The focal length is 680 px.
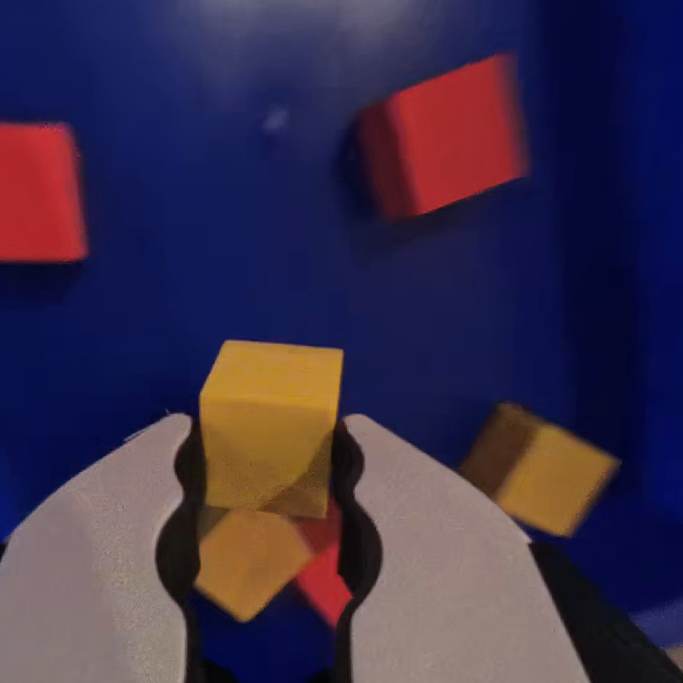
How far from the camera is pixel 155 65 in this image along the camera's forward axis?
167mm

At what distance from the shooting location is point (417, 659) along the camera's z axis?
7.2 cm

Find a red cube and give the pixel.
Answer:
(326, 578)

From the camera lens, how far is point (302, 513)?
130 millimetres

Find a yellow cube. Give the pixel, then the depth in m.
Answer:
(270, 412), 0.122 m

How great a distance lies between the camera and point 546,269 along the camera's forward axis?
0.201 metres

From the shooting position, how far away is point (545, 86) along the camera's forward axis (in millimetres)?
193

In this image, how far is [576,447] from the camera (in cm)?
18.3
